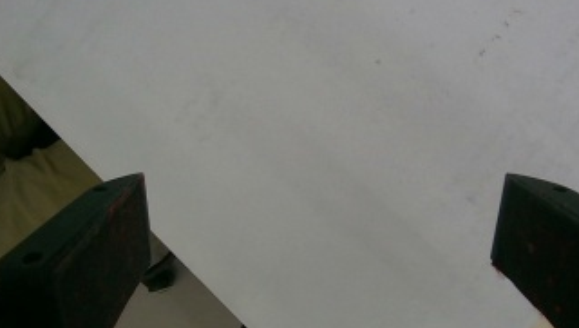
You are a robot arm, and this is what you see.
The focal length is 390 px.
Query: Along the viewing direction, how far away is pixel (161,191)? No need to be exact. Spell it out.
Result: Twenty-seven centimetres
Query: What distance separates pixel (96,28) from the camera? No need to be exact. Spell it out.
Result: Twenty-eight centimetres
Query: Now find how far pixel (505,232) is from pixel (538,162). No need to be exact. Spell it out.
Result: Seventeen centimetres
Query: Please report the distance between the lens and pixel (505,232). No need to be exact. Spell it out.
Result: Nine centimetres
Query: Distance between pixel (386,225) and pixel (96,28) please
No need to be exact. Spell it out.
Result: Twenty-four centimetres
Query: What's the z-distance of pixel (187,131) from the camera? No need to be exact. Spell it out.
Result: Twenty-seven centimetres
